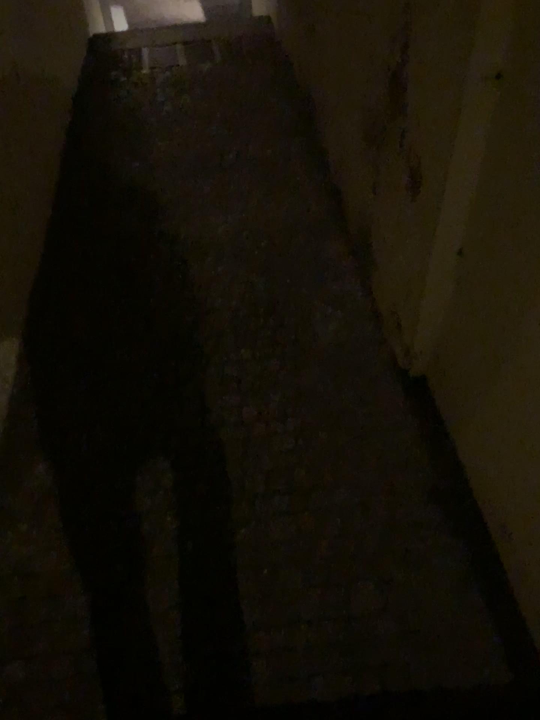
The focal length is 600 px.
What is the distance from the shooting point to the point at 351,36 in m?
2.06

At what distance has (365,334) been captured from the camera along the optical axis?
2.09 m

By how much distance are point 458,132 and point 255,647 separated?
1.25 m

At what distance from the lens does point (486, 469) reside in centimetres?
154

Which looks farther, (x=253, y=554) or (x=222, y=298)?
(x=222, y=298)

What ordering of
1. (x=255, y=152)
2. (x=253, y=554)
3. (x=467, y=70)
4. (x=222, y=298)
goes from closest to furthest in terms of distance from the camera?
1. (x=467, y=70)
2. (x=253, y=554)
3. (x=222, y=298)
4. (x=255, y=152)

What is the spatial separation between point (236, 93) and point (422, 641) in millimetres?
3070

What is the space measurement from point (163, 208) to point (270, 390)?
1.18 m

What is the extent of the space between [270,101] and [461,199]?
2.27 m

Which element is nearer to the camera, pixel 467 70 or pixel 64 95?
pixel 467 70

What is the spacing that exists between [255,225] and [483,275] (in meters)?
1.31

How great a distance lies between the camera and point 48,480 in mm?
1740

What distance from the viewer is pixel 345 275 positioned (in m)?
2.31

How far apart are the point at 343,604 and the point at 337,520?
0.73 feet

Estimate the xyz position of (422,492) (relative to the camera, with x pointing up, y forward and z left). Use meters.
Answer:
(-0.38, 1.65, -0.42)

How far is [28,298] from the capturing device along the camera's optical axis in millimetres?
2246

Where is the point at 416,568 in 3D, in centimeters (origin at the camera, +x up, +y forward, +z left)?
(-54, 151, -37)

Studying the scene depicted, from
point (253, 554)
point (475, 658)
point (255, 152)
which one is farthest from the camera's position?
point (255, 152)

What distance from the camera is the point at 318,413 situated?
186 cm

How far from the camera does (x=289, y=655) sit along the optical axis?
1.39 m

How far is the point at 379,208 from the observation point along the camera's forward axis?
6.46ft

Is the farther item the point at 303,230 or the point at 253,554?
the point at 303,230

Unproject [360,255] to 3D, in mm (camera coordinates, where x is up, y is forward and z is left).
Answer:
(376, 2344, -356)
